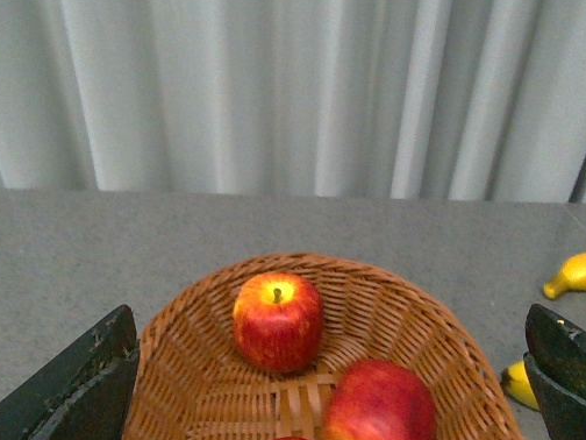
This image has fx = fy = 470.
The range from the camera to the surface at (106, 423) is 83 mm.
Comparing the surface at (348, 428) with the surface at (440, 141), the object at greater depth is the surface at (440, 141).
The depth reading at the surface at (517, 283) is 491 mm.
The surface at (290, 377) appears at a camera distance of 360 mm.
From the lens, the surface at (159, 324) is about 335 mm away.
